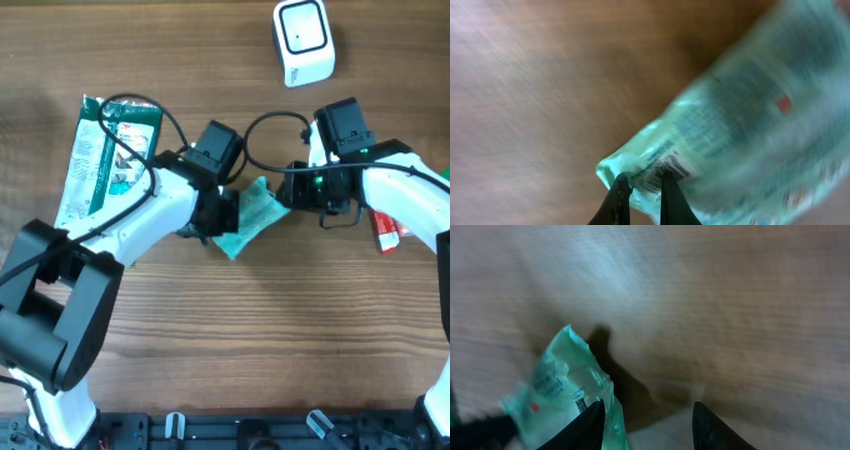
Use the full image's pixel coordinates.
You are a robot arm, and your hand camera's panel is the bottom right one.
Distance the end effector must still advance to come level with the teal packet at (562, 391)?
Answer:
Roughly 1.0 centimeters.
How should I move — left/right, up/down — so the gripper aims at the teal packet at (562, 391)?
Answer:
Needs 4.3 centimeters to the left and 0.3 centimeters up to point at the teal packet at (562, 391).
